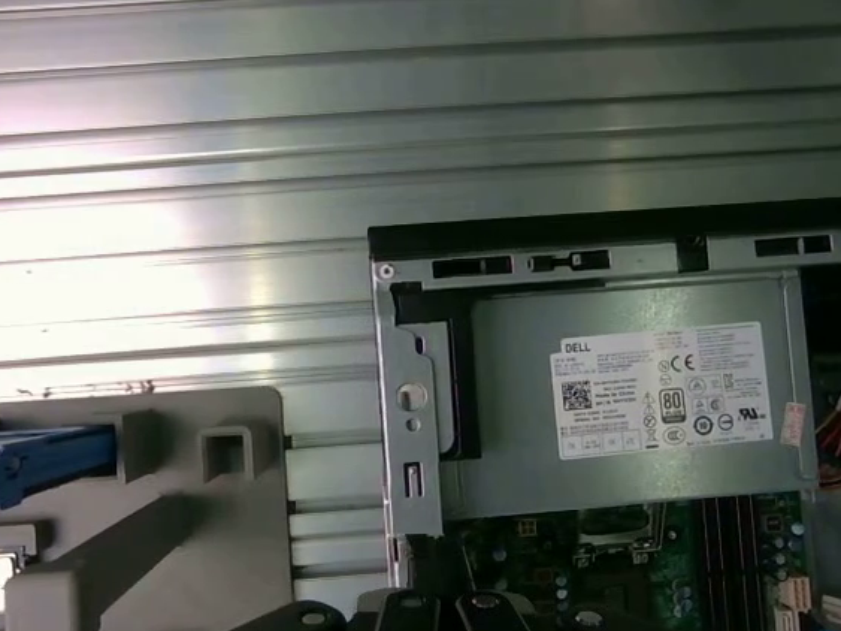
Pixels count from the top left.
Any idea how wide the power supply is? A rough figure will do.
About 8 centimeters.
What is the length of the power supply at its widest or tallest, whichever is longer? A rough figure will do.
About 12 centimeters.
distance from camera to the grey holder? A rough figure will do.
About 36 centimeters.
